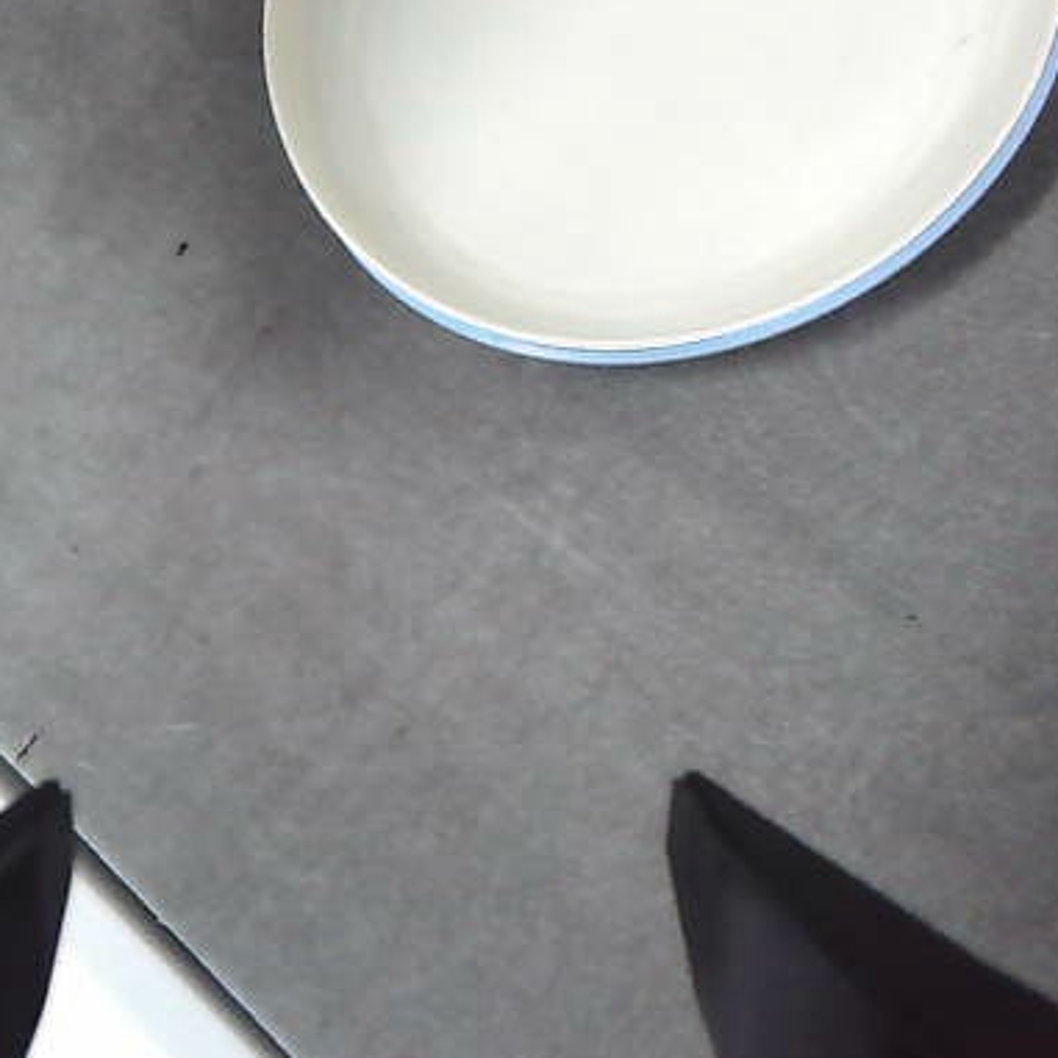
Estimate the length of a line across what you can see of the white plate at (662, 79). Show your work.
Real size ≈ 19.4 cm
Edges: (273, 111), (1039, 111)
Apparent size = 1039 − 273 = 766 px
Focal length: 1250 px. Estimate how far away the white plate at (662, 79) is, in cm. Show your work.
Distance = focal length × real size / apparent size = 1250 × 19.4 / 766 = 31.7 cm
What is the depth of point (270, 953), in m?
0.323
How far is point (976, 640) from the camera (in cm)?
28.6
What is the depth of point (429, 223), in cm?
35.1
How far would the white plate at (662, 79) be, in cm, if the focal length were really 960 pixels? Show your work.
Distance = focal length × real size / apparent size = 960 × 19.4 / 766 = 24.3 cm
